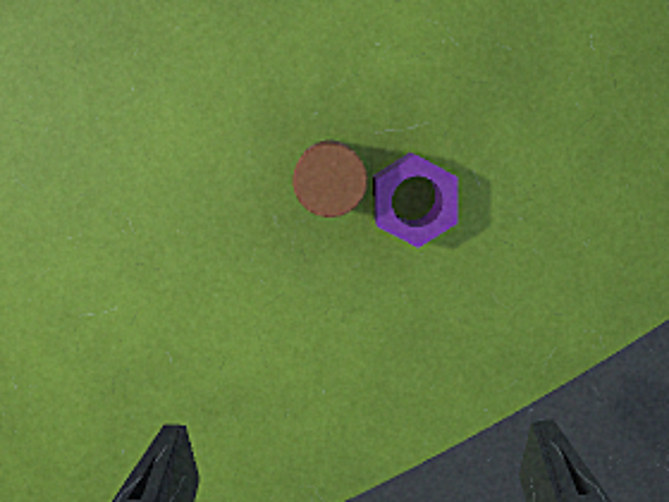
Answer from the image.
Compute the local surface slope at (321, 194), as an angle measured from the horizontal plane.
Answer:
About 0 deg.
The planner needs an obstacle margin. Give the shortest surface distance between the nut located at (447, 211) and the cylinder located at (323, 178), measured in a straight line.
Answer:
About 0.4 cm.
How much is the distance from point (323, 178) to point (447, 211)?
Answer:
About 5.3 cm.
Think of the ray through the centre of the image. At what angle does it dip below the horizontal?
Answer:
About 77 deg.
